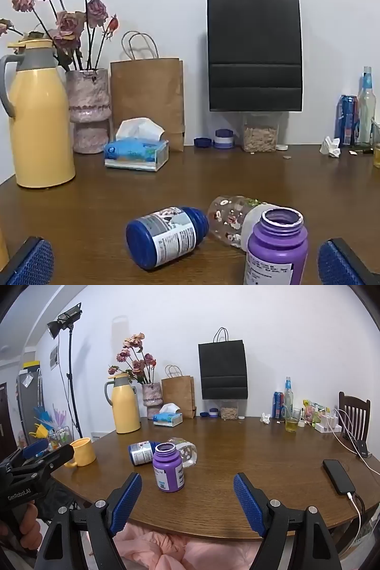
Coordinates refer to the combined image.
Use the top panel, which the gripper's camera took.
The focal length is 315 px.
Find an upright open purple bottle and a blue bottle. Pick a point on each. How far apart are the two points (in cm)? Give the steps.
Upright open purple bottle: at (274, 264), depth ≈ 26.9 cm
Blue bottle: at (166, 238), depth ≈ 34.8 cm
Difference in the image plane ≈ 10.4 cm
Depth difference = 34.8 - 26.9 = 7.9 cm
Straight-line distance = sqrt(difference in the image plane^2 + depth difference^2) = sqrt(10.4^2 + 7.9^2) = 13.1 cm
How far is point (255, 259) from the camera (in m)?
0.28
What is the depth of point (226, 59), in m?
0.78
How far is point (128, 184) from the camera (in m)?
0.64
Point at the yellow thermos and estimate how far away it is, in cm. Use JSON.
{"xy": [40, 119], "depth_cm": 57.6}
